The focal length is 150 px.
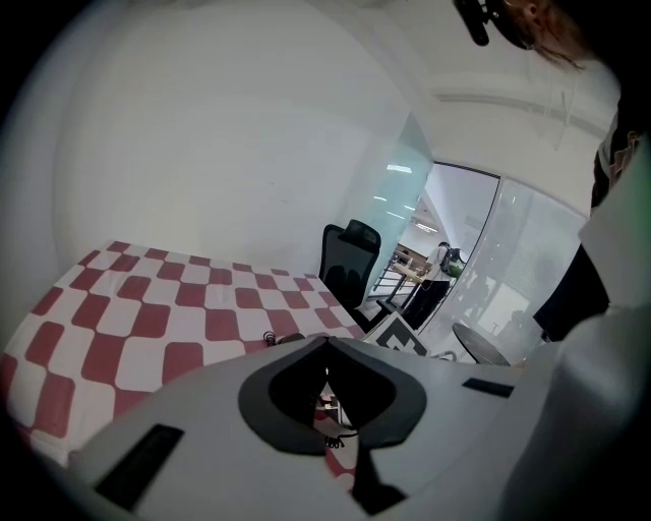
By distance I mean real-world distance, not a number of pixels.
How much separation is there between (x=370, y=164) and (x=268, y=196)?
3.084 ft

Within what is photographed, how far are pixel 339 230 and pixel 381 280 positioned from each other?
2305 millimetres

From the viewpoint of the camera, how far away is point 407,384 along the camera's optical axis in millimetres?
44

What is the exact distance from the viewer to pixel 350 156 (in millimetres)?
1094

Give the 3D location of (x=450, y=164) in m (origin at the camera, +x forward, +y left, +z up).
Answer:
(1.443, -1.584, 1.228)

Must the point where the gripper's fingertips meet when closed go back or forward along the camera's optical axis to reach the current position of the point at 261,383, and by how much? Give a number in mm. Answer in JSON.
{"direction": "back", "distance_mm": 63}

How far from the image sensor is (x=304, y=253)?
1.315 metres

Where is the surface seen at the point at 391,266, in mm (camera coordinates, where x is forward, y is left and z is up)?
(2939, -1317, -106)

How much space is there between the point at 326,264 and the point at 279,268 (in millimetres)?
410

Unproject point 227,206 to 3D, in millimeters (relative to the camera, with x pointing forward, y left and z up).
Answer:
(827, 604, 339)

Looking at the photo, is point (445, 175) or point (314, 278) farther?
point (445, 175)

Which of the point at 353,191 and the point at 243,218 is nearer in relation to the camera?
the point at 243,218

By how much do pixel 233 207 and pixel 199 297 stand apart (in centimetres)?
76.0

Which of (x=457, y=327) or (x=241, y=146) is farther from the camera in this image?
(x=457, y=327)

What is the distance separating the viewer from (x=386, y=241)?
1805 mm

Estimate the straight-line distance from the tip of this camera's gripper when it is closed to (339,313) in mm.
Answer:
390

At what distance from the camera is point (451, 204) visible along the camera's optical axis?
2.300 meters

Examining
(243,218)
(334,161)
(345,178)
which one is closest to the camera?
(243,218)

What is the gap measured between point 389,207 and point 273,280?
1.520 m

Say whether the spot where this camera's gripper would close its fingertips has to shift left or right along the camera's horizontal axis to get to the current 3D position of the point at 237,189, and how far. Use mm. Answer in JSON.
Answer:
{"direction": "left", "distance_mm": 543}

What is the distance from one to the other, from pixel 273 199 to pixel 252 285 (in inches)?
29.36

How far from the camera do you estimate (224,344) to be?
0.226m

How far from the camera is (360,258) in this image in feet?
3.938

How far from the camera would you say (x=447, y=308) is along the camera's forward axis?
4.814 ft

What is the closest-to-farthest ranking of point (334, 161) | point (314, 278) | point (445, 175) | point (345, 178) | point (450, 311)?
point (314, 278)
point (334, 161)
point (345, 178)
point (450, 311)
point (445, 175)

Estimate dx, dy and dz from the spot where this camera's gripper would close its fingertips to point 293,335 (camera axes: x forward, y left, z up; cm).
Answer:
(14.8, 6.5, -8.1)

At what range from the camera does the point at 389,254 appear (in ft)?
6.497
